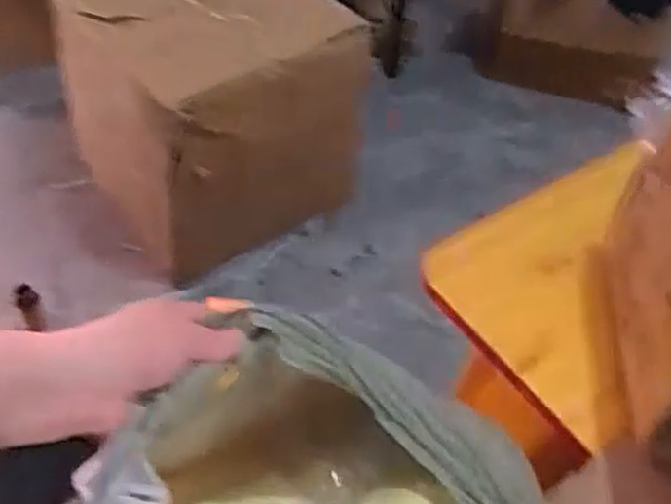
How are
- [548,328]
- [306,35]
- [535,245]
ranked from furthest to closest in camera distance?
[306,35] > [535,245] > [548,328]

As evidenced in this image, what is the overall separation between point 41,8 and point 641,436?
141.8 cm

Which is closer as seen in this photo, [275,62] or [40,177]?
[275,62]

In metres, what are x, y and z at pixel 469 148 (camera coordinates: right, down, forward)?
(0.364, -0.280, 2.065)

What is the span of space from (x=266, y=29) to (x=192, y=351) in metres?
1.181

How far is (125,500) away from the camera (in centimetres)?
41.8

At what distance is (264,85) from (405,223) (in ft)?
1.625

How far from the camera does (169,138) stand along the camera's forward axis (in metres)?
1.458

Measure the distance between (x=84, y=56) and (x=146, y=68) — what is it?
0.207 meters

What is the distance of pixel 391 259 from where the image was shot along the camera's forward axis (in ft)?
6.018

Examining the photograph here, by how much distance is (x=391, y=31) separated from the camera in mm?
2078

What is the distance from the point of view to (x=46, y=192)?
196.7cm

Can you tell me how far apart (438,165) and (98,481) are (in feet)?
5.599

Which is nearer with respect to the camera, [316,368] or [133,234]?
[316,368]

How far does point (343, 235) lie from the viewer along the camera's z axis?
1.865 meters

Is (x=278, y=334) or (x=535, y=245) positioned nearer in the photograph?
(x=278, y=334)

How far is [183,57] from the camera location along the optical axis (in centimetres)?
148.0

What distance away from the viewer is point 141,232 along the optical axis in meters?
1.930

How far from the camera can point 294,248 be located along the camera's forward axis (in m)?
1.884

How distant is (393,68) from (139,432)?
191.4 cm

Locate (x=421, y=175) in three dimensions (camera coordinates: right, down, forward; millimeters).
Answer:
(230, -204, 2046)

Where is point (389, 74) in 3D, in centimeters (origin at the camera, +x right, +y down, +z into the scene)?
(15.8, -52.1, 223.0)

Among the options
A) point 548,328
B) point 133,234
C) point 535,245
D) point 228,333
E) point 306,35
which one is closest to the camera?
point 228,333
